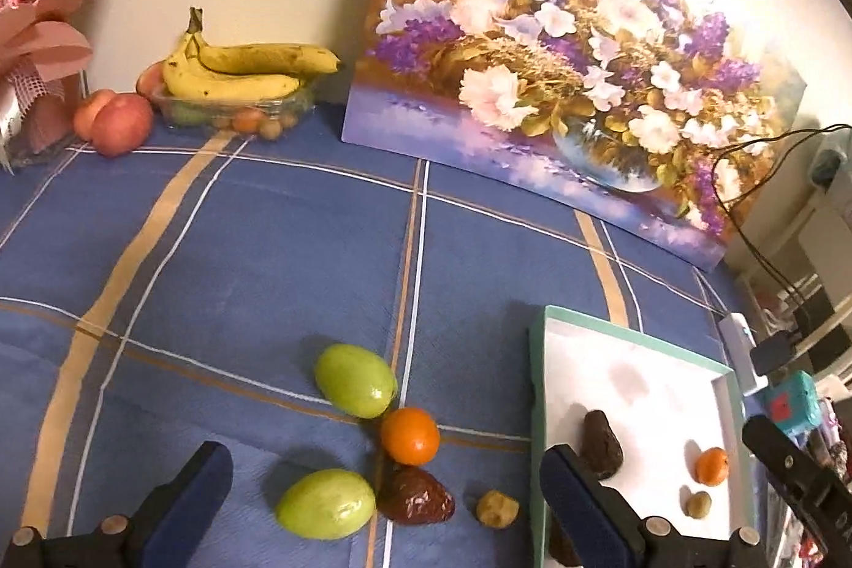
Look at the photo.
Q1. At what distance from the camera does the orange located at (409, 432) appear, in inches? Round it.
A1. 8 in

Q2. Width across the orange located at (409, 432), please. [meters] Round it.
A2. 0.03 m

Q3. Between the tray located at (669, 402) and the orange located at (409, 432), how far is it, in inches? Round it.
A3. 11 in

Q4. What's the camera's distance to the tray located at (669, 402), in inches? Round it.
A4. 11 in

